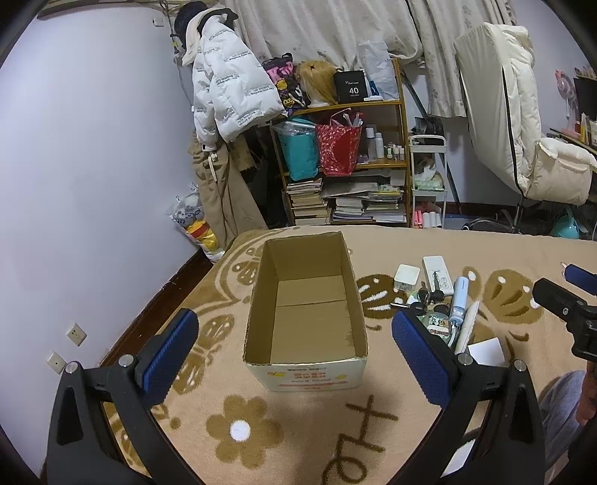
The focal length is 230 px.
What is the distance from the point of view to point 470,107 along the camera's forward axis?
28.90 inches

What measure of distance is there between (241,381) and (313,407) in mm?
125

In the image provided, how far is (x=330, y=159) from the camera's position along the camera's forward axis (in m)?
1.02

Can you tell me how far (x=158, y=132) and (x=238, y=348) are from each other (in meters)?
1.27

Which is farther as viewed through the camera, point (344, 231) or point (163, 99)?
point (163, 99)

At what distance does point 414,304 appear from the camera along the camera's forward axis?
0.35 m

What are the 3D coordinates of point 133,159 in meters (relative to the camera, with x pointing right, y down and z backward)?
(-0.856, -0.446, -0.936)

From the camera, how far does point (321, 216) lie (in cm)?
128.9

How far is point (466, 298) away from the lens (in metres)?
0.34

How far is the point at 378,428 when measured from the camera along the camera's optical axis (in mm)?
216

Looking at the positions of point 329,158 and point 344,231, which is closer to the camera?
point 344,231

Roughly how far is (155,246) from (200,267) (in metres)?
0.36

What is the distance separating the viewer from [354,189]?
1184mm

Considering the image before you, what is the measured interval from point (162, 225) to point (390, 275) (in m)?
1.19

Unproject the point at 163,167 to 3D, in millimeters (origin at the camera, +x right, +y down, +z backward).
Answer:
(-756, -437, -1115)

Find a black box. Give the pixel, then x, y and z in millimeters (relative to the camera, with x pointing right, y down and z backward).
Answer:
[350, 87], at (254, -729, -871)

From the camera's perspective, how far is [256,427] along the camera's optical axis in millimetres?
247

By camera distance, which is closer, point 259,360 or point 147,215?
point 259,360
